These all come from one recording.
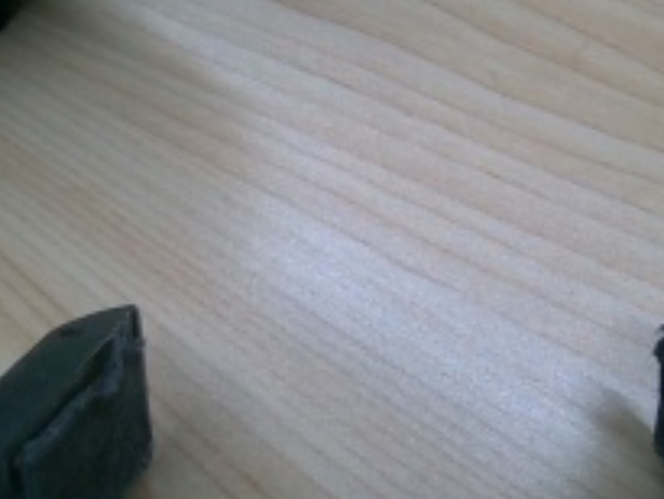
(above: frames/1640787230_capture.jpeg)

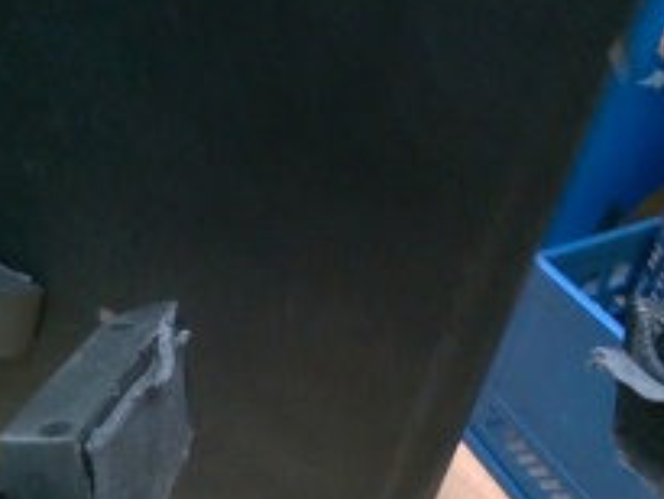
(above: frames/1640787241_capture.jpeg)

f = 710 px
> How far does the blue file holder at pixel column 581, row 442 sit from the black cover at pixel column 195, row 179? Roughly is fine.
17 centimeters
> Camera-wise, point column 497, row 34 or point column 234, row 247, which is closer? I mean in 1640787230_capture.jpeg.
point column 234, row 247
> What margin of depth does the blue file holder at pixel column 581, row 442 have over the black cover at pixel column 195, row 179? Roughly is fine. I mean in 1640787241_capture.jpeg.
10 centimeters
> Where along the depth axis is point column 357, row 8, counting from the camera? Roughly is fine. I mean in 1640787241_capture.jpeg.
11 centimeters
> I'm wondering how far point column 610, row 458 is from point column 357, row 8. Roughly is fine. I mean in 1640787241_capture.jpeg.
17 centimeters
